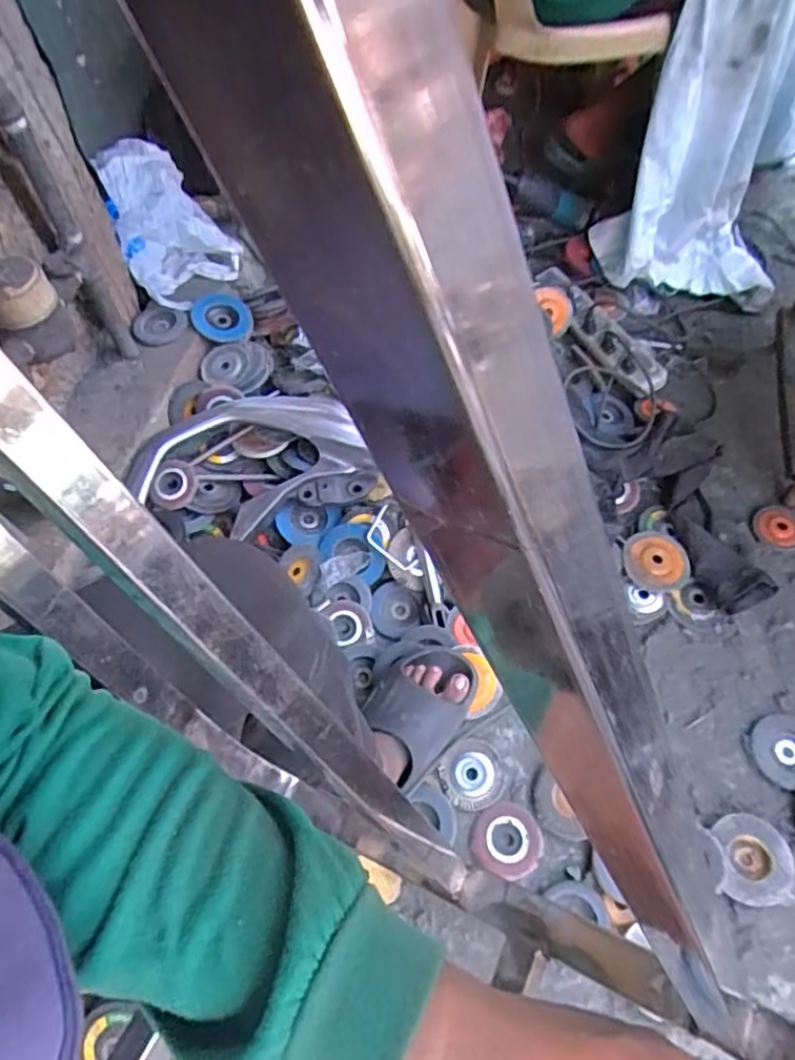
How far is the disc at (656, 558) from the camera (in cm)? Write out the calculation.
Edge pixels: (622, 562), (689, 562)
Real span ≈ 10.1 cm
Span in pixels = 689 − 622 = 67 px
Focal length ≈ 650 px
Depth = focal length × real span / span in pixels = 650 × 10.1 / 67 = 98.0 cm
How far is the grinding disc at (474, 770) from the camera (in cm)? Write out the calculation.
Edge pixels: (450, 747), (492, 803)
Real span ≈ 9.2 cm
Span in pixels = √((492 − 450)² + (803 − 747)²) = 70 px
Depth = focal length × real span / span in pixels = 650 × 9.2 / 70 = 85.4 cm
